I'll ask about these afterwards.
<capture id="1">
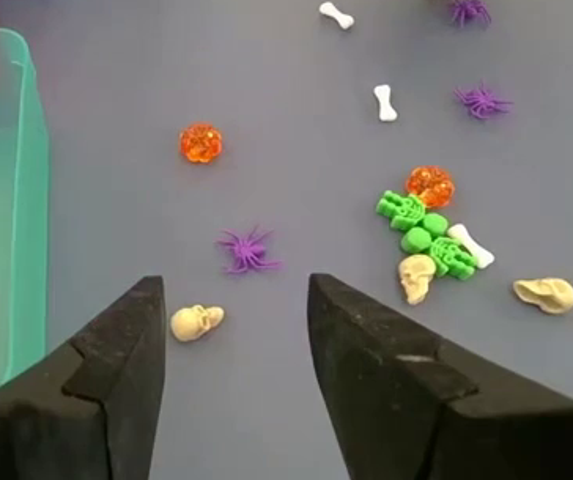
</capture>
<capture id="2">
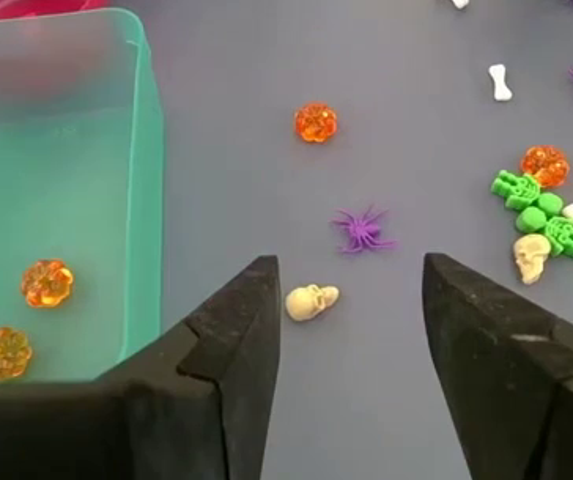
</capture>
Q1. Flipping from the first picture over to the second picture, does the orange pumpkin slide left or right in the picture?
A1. right

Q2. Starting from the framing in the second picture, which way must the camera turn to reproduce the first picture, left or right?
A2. right

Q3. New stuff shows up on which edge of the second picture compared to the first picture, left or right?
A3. left

